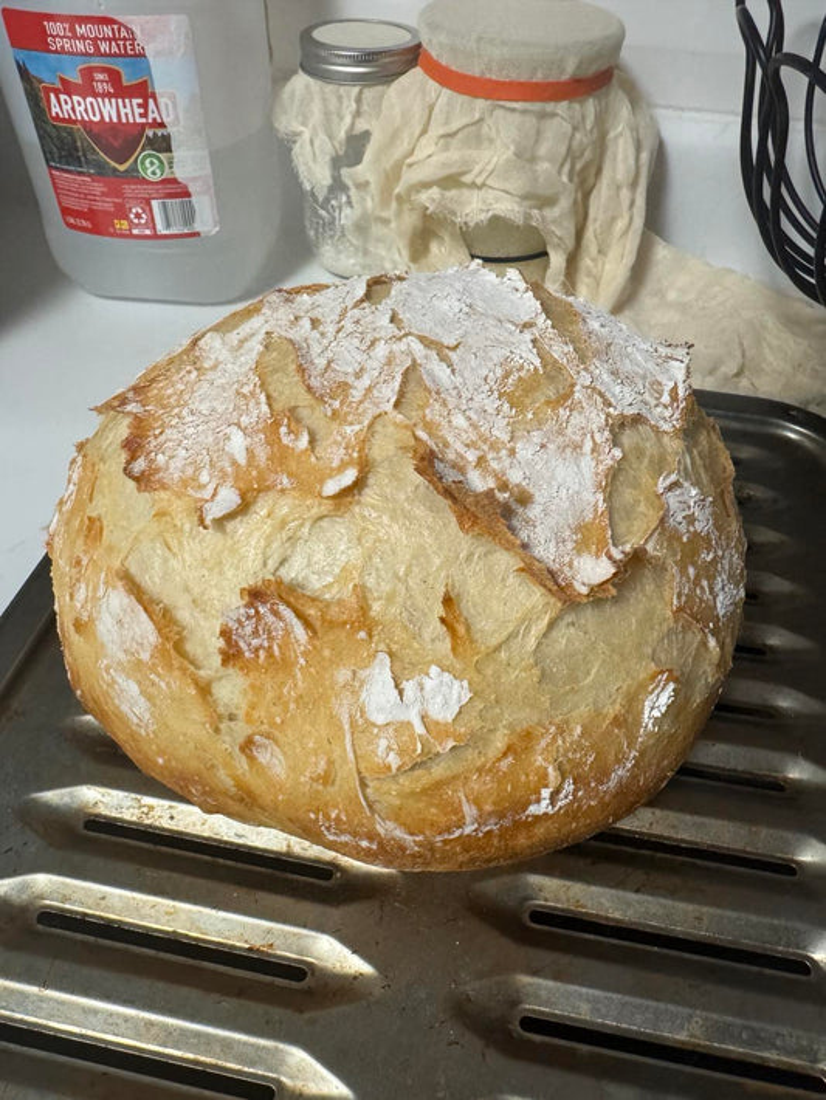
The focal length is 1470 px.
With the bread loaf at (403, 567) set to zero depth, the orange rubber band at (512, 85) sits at 0.198 m.
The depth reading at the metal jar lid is 0.823 m.
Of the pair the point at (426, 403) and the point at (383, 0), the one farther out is the point at (383, 0).
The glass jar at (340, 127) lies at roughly 0.843 m from the camera.
